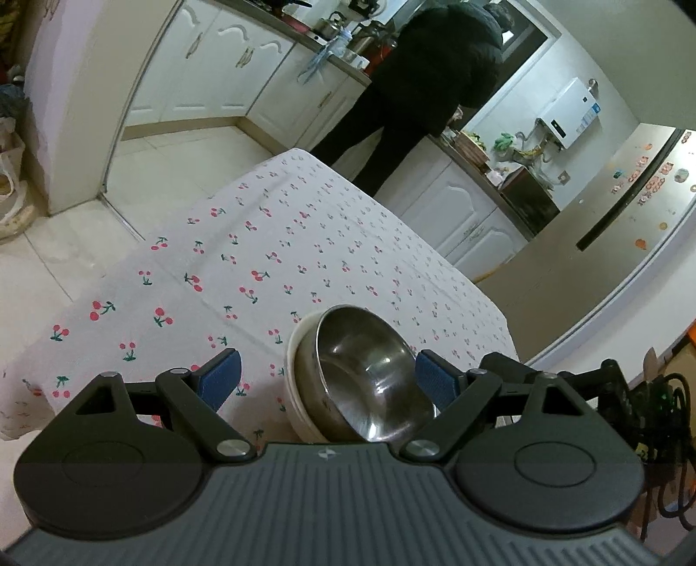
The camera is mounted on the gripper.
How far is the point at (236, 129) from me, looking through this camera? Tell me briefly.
Estimated at 68.8 inches.
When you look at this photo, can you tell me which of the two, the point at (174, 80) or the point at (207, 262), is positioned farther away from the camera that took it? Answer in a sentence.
The point at (174, 80) is farther.
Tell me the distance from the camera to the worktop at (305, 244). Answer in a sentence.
It's 13.9 inches away.
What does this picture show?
A gripper reaches toward a metal bowl on a table covered with a cherry-print cloth, while a person in dark clothes stands at a kitchen counter behind it.
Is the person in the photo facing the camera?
No, the person has their back to the camera.
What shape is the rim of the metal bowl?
Round
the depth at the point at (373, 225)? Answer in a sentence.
I'd estimate 20.6 inches.
